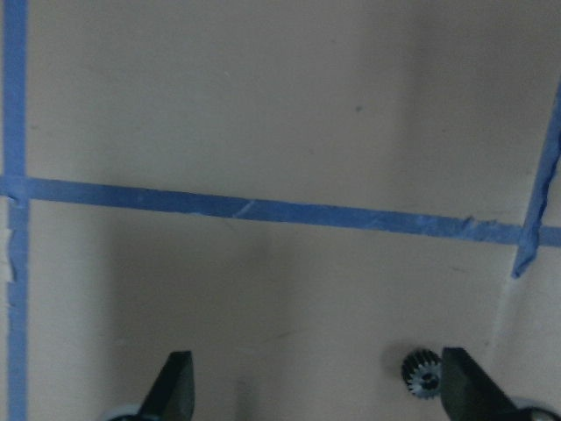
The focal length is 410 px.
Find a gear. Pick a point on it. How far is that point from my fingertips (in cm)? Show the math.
Where the fingertips would meet: pixel (314, 357), depth: about 16.0 cm
Gear: pixel (422, 375), depth: about 20.1 cm
Forward = object depth - fingertip depth = 20.1 - 16.0 = 4.1 cm
Right of the fingertips: about 5.7 cm
Down from the fingertips: about 2.4 cm
Total distance = sqrt(forward^2 + right^2 + down^2) = sqrt(4.1^2 + 5.7^2 + 2.4^2) = 7.4 cm
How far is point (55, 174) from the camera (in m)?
0.179
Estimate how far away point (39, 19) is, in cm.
16.6
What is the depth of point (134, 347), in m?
0.198
